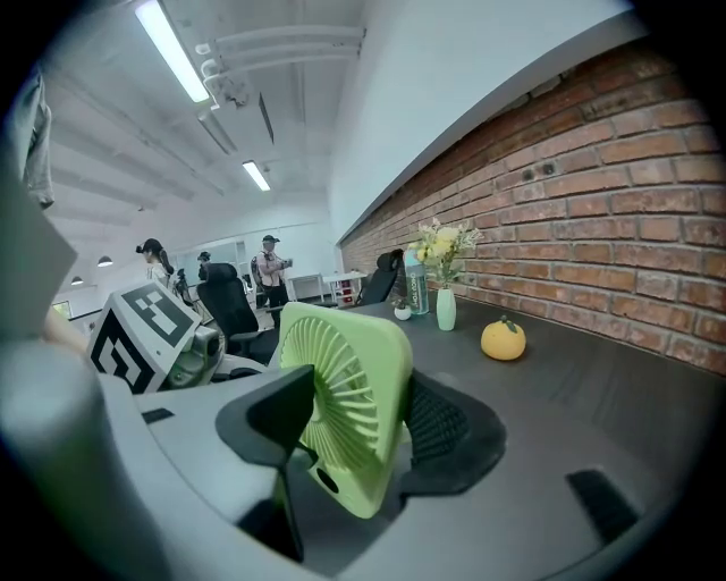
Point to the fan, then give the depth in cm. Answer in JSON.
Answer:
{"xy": [347, 397], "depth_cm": 9.0}

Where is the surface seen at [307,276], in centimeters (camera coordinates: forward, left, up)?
(454.9, 145.4, 25.0)

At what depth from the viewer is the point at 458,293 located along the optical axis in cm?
77.2

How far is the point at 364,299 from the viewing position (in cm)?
144.9

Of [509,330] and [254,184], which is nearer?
[509,330]

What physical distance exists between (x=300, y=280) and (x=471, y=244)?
15.298 feet

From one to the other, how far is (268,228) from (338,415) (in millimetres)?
5094

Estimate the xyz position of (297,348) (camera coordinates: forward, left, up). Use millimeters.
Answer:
(116, 46, -46)

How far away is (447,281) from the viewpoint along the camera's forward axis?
1.548 feet

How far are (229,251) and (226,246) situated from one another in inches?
6.45

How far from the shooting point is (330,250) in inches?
184.88

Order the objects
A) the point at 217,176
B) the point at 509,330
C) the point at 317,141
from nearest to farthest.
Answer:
the point at 509,330 → the point at 317,141 → the point at 217,176

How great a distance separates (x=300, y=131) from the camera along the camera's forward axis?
6.945 feet

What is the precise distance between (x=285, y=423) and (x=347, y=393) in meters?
0.038

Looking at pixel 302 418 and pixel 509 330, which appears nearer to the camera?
pixel 302 418

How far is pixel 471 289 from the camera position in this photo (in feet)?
2.268

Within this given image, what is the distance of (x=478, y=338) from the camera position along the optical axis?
39.9 cm

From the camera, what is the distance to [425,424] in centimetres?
6.6
